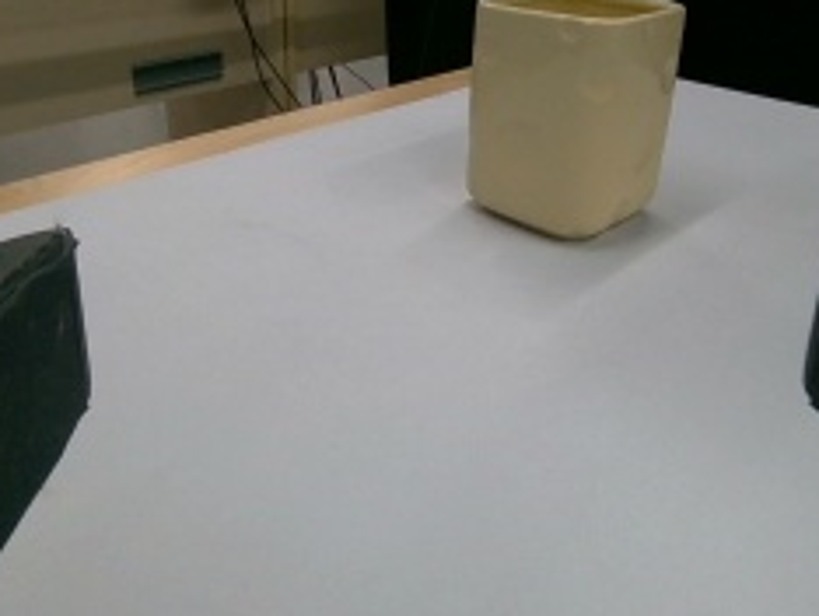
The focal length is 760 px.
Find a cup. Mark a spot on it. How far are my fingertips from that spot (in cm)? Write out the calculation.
Where the fingertips would meet: pixel (429, 261), depth ≈ 11.4 cm
Cup: pixel (572, 43), depth ≈ 33.4 cm
Forward = object depth - fingertip depth = 33.4 - 11.4 = 22.0 cm
Right of the fingertips ≈ 8.1 cm
Down from the fingertips ≈ -8.1 cm
Total distance = sqrt(forward^2 + right^2 + down^2) = sqrt(22.0^2 + 8.1^2 + (-8.1)^2) = 24.8 cm
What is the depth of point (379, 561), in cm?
20.4
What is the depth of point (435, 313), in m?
0.318
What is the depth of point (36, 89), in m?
1.437
